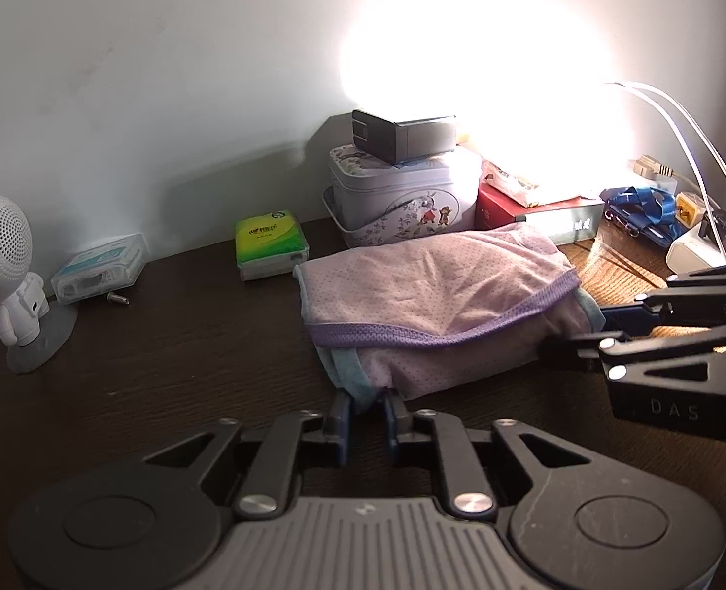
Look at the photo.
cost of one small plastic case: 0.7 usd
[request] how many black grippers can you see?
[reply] there are two black grippers in view.
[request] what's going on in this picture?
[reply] a folded pinkish cloth with purple trim sits on a dark table between two black grippers, with a few boxes and a small white fan along the wall behind it.
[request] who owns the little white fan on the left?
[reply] i can't tell who owns it from the photo.
[request] Please report the distance between the lens and the tabletop seen at (171, 358).
[reply] Around 0.205 metres.
[request] What's the length of the vector from the tabletop seen at (171, 358) to the tin seen at (402, 200)?
[reply] Around 0.185 metres.
[request] As seen in the photo, which lies farther from the camera: the folded lilac garment seen at (437, 298) or point (395, 163)?
[reply] Point (395, 163).
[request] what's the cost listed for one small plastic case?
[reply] it's listed at 0.7 usd.
[request] distance from camera to the tin seen at (402, 200)?
[reply] Around 0.247 metres.
